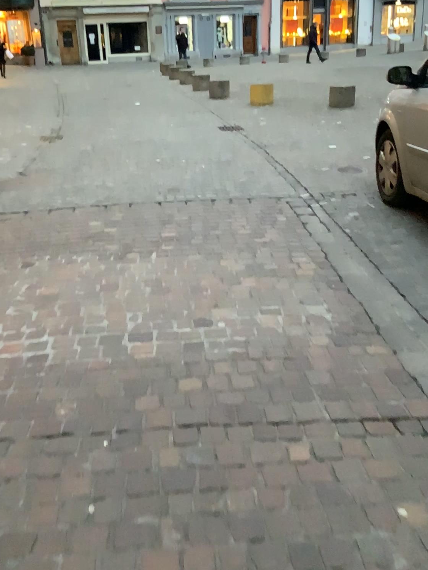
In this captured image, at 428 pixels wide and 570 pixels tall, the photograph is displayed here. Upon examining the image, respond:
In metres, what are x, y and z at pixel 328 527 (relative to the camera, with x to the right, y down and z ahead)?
(0.32, 0.67, 1.73)

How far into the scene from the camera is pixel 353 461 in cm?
200

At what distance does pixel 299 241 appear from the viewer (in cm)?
419

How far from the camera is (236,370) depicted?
2.56m

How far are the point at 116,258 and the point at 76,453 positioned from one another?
6.83ft

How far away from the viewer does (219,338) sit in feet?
9.35

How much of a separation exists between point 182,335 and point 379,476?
121 centimetres

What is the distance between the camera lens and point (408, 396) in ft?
7.78

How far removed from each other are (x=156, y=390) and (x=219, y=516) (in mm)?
727

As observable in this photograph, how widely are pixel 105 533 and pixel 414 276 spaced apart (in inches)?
96.0

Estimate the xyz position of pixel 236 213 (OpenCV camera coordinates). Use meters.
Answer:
(0.18, -0.58, 4.86)

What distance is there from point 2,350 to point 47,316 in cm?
39

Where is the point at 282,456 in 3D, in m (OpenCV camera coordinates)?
(0.22, 0.56, 2.04)

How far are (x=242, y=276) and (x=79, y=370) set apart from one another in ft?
4.34

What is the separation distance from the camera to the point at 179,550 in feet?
5.46

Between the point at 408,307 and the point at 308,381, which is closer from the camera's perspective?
the point at 308,381

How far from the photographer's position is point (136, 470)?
77.9 inches

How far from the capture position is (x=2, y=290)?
141 inches

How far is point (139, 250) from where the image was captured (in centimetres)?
415

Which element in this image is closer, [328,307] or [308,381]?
[308,381]
